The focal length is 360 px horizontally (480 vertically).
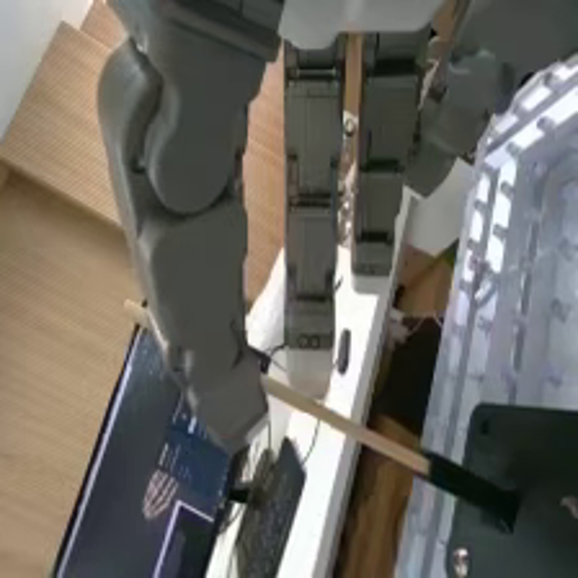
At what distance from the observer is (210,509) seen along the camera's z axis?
31.63 inches

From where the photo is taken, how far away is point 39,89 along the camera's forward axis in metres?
2.276

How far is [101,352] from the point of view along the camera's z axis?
2.337 m

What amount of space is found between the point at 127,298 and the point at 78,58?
1253 millimetres

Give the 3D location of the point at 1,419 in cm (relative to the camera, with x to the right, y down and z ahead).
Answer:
(-180.4, 61.5, 217.2)

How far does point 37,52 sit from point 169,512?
2507 mm

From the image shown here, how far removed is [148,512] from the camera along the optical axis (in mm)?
800

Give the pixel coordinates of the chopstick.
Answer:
[347, 427]

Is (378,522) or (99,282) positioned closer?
(378,522)

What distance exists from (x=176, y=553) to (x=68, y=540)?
244mm

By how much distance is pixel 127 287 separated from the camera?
2.425m

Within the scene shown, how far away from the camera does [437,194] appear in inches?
25.48

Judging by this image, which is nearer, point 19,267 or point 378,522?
point 378,522

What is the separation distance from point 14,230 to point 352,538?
2.518 meters

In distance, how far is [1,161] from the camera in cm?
224.4

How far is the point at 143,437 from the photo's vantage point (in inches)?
32.21

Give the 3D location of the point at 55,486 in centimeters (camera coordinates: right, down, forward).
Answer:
(-147.9, 93.5, 218.5)
